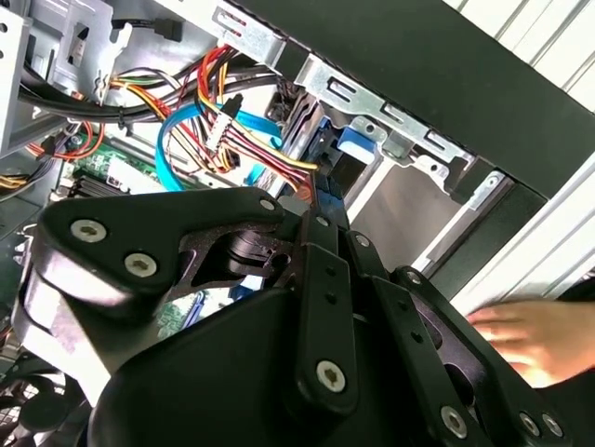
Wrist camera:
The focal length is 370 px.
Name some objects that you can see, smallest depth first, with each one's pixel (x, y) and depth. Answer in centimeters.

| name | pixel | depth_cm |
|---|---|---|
| black cable connector | [231, 108] | 15.1 |
| black cable | [34, 89] | 20.5 |
| black cable | [70, 107] | 22.9 |
| black cable | [241, 84] | 23.1 |
| black cable | [117, 24] | 23.1 |
| black cable connector | [48, 145] | 26.9 |
| black cable connector | [172, 30] | 27.8 |
| black cable connector | [236, 164] | 28.6 |
| green circuit board | [98, 164] | 31.7 |
| green circuit board | [172, 316] | 40.4 |

